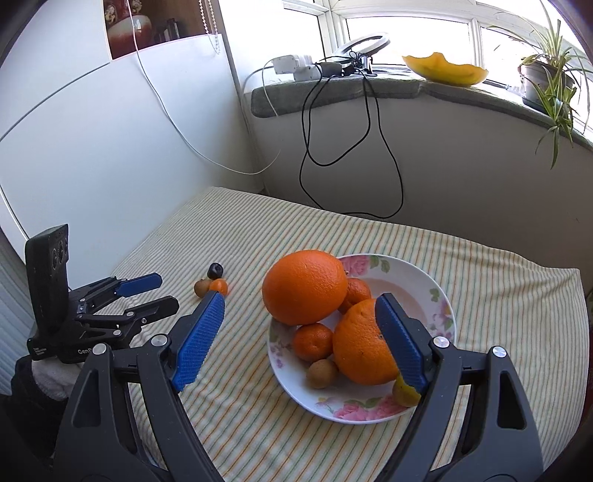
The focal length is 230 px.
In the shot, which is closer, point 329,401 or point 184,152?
point 329,401

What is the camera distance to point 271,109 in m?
0.512

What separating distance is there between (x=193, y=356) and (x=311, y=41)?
1215 mm

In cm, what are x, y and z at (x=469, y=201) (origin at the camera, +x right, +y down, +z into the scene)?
(37.1, -7.1, 38.8)

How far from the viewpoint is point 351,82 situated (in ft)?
1.237

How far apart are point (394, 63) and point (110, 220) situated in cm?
130.2

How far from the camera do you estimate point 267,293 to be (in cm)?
19.1

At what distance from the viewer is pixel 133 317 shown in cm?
15.0

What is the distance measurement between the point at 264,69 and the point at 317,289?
636mm

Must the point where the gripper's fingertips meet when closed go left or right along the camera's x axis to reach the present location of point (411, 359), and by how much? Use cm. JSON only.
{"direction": "right", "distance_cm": 4.1}

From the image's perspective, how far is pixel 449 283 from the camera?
22.9 centimetres

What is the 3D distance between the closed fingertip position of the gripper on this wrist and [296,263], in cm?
5.8

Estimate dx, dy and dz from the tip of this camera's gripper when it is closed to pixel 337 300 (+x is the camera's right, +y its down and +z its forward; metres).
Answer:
(0.031, 0.017, 0.051)

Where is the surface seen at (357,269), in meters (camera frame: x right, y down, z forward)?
(0.067, 0.040, 0.249)

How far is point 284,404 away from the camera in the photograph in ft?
0.554

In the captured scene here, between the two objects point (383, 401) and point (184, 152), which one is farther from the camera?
point (184, 152)

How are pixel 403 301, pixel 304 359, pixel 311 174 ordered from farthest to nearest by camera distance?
pixel 311 174, pixel 403 301, pixel 304 359

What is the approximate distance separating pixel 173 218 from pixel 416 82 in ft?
1.898

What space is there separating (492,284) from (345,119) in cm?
41.0

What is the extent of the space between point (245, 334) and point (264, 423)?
10.5 centimetres

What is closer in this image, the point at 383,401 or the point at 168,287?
the point at 383,401

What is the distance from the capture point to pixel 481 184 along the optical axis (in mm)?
350

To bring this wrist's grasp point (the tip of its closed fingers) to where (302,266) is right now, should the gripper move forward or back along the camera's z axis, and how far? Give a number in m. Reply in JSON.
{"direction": "forward", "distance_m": 0.052}

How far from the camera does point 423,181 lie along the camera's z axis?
432 millimetres

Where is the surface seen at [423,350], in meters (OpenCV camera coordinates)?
(0.045, 0.042, 0.066)

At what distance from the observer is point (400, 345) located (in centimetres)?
7.9

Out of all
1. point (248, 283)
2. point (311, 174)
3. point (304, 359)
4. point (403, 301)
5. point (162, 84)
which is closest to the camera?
point (304, 359)
